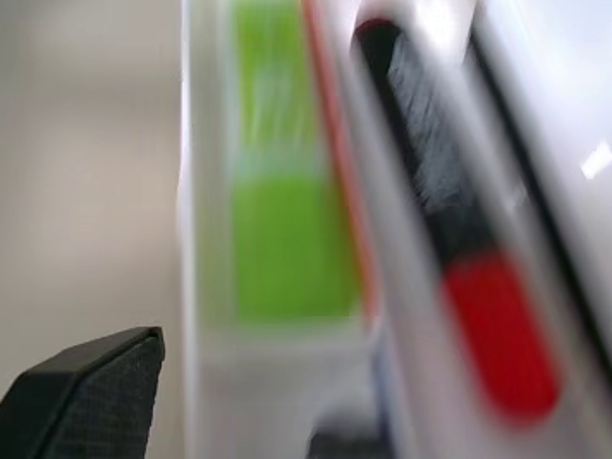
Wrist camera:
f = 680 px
I need to know: is pixel (463,284) nearer the camera than pixel (497,215) is?
yes

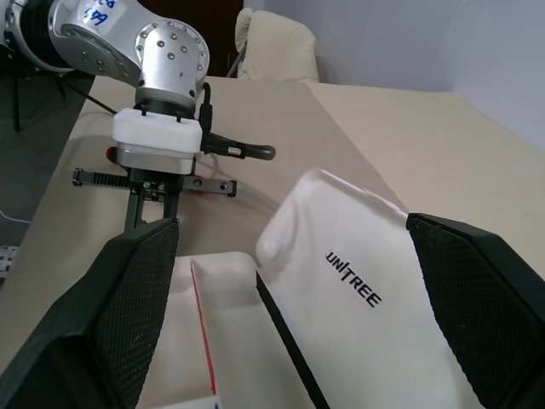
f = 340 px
I need to know: is pixel (232,286) nearer the camera than pixel (412,233) is?
no

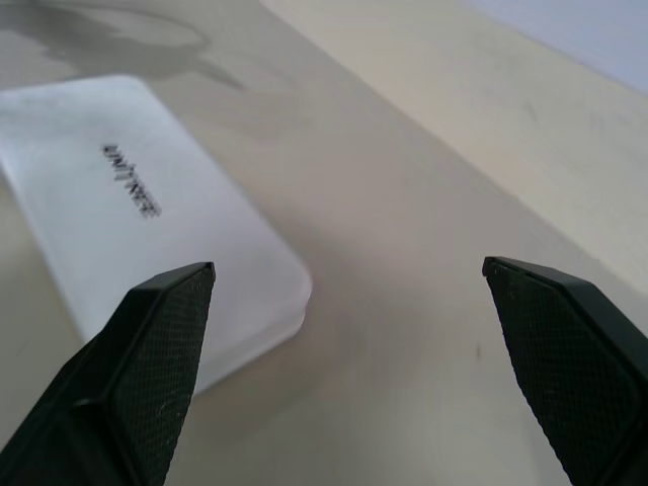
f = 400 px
I need to know: is pixel (600,372) nearer the camera than pixel (519,319) is?
yes

